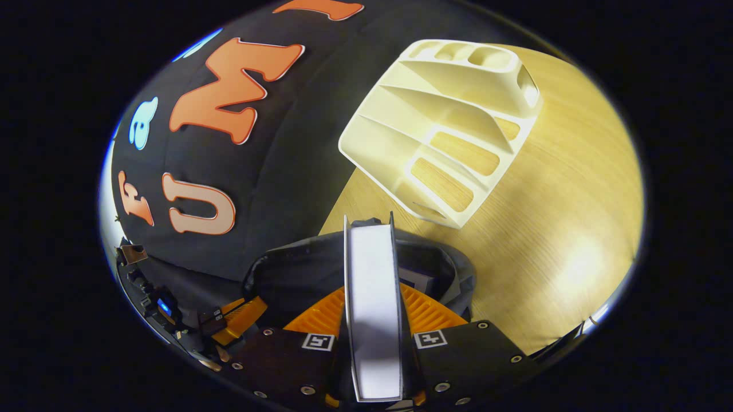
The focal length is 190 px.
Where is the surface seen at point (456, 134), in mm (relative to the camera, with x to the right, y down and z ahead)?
(188, -182, 326)

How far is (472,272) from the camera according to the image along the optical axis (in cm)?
24.1

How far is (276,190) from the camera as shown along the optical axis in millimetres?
570

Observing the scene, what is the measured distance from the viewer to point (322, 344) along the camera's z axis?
61 millimetres

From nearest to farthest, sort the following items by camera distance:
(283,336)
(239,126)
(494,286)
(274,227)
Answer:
(283,336), (494,286), (239,126), (274,227)

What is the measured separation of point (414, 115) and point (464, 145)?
5.10 inches

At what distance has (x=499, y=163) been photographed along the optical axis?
0.809ft

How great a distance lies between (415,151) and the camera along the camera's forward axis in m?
0.41

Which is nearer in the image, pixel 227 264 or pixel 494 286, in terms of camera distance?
pixel 494 286

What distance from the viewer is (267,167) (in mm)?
501

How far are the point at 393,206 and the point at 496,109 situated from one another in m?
0.35

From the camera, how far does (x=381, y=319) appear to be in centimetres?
9.9

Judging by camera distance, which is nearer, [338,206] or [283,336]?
[283,336]

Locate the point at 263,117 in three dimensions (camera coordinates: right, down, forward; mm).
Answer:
(-295, -296, 391)

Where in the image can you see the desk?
(550, 229)

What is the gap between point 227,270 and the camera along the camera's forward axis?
712mm

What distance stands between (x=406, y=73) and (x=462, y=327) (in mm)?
426

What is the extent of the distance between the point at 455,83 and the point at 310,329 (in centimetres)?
41.5
